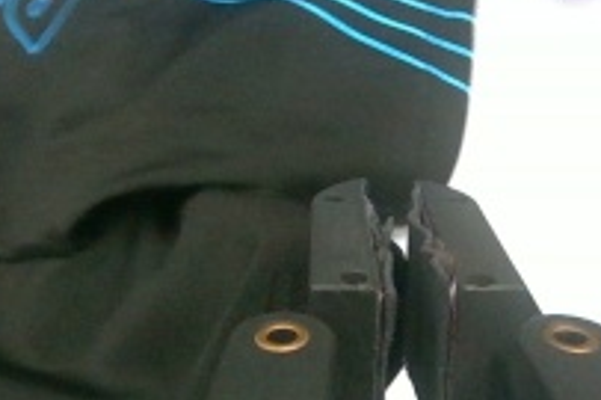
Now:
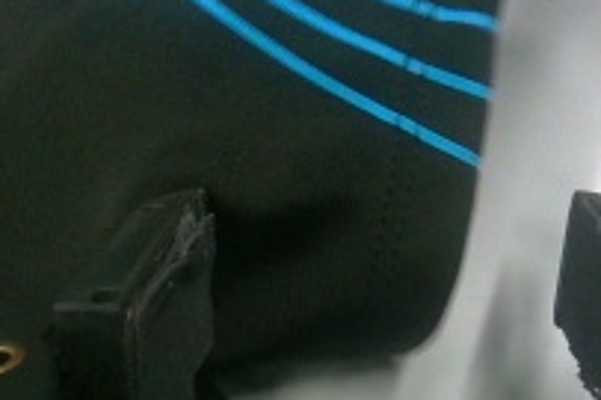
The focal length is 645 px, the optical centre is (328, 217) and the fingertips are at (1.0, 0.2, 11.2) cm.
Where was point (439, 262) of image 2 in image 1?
[452, 144]
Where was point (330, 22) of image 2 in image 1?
[387, 18]
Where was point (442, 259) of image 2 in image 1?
[454, 142]
